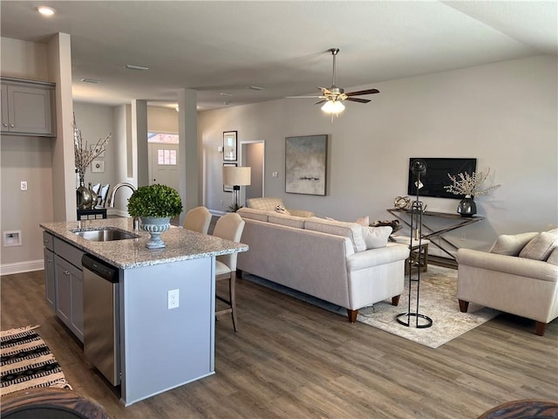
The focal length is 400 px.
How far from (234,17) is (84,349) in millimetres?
3272

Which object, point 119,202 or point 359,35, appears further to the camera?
point 119,202

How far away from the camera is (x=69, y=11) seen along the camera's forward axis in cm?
394

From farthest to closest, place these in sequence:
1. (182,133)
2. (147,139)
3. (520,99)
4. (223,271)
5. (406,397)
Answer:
(147,139)
(182,133)
(520,99)
(223,271)
(406,397)

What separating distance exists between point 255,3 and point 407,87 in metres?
3.93

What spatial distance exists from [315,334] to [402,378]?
899 mm

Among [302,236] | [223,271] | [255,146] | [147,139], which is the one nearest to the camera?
[223,271]

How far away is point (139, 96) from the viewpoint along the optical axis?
895 centimetres

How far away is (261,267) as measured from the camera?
15.7 feet

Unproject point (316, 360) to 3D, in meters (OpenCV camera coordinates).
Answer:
(0.28, 1.15, 3.06)

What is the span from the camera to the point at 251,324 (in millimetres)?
3727

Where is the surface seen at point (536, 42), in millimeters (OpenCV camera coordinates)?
(2915, -1889, 4543)

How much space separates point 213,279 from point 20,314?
2318mm

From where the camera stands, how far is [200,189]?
11922 millimetres

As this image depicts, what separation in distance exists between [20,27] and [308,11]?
125 inches

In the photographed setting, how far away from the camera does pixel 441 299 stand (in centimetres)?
450

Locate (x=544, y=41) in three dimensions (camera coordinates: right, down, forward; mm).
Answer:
(2955, -1868, 4469)

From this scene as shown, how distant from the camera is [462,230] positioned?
6.15 metres

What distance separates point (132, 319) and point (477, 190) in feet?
17.3

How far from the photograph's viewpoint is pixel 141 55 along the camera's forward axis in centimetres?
548

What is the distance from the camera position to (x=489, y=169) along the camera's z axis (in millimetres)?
5852

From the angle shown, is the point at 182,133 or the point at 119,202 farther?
the point at 119,202

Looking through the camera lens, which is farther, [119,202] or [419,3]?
[119,202]
